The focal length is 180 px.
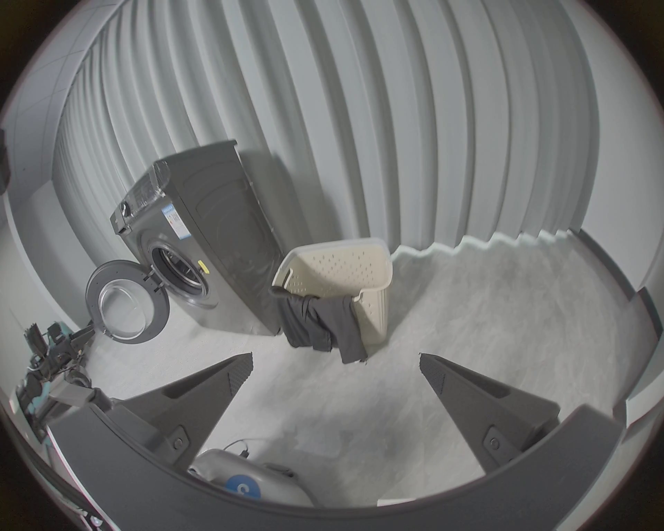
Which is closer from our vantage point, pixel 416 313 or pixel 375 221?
pixel 416 313

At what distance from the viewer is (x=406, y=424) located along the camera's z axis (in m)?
0.436

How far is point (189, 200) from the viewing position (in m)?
0.439

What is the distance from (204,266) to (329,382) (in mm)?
625

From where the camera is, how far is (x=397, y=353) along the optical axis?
635 millimetres

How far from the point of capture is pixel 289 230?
3.489 feet

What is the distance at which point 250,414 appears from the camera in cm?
55.9

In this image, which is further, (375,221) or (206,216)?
(375,221)

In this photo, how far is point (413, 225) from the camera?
37.11 inches

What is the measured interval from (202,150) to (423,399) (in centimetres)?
113.6

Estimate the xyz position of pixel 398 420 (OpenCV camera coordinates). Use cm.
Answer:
(21.5, 51.2, 45.3)

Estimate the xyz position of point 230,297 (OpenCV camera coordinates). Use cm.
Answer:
(-39.6, 12.8, 64.0)

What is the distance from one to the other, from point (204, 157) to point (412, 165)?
865 mm

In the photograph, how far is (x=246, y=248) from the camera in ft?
2.265

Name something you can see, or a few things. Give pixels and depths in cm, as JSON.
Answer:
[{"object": "basket", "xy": [346, 267], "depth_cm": 74.8}]

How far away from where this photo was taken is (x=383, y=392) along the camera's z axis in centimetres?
54.1

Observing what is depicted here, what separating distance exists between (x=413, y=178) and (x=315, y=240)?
0.626 metres

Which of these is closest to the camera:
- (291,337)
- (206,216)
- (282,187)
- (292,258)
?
(206,216)
